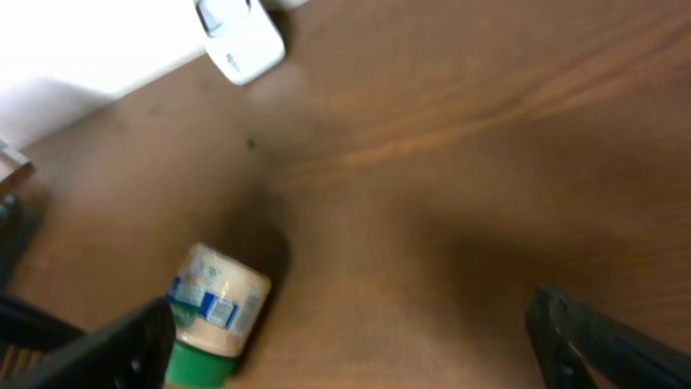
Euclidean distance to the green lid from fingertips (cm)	16.7
